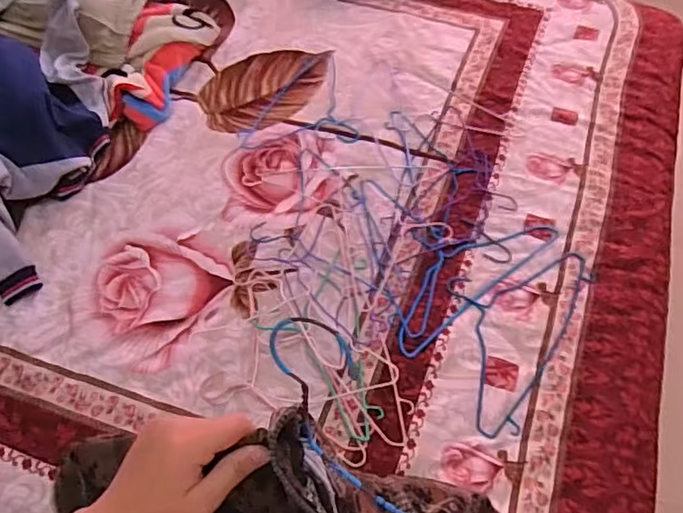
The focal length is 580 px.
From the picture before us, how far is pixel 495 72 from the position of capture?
1.506m

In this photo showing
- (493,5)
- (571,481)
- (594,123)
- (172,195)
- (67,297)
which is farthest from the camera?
(493,5)

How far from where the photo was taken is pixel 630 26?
5.416 feet

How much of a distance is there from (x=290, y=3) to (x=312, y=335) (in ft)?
3.426

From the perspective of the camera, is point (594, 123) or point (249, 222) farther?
point (594, 123)

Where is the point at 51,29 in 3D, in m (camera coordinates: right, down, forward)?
(-0.683, -0.531, 1.348)

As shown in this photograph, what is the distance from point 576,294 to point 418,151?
17.90 inches

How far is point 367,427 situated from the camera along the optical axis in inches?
38.41

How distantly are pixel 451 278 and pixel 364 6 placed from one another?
91.9 centimetres

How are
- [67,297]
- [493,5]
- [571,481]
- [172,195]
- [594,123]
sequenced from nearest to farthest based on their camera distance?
1. [571,481]
2. [67,297]
3. [172,195]
4. [594,123]
5. [493,5]

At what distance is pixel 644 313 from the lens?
3.771 ft

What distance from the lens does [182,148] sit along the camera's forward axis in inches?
51.41

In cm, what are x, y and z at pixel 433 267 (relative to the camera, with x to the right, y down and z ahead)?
(18.0, 2.3, 116.4)

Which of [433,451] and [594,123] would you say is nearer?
[433,451]

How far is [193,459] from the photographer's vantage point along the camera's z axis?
0.372m

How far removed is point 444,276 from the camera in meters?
1.160

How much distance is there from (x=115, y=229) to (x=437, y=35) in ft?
3.244

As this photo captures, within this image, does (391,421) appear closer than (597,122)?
Yes

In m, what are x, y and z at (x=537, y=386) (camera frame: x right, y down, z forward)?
(0.342, 0.229, 1.044)

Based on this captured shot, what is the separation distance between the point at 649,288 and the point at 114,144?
1.159 meters

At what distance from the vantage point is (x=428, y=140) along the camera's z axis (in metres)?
1.359

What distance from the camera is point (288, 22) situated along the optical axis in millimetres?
1581

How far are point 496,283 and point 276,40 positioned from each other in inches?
33.72
